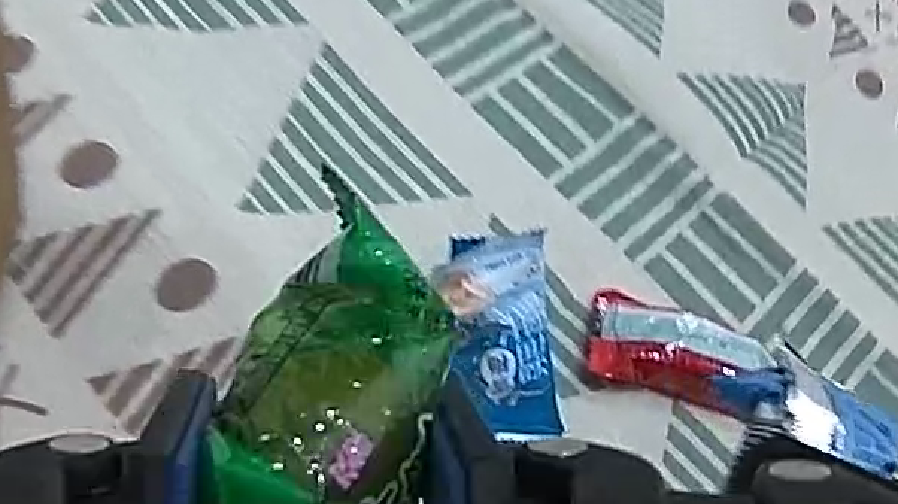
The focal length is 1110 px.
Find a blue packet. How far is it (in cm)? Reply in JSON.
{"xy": [493, 279], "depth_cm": 30.9}
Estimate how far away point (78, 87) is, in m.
0.335
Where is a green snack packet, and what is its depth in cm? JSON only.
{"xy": [334, 379], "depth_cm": 13.6}
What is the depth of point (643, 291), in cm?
35.1
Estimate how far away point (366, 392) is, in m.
0.135
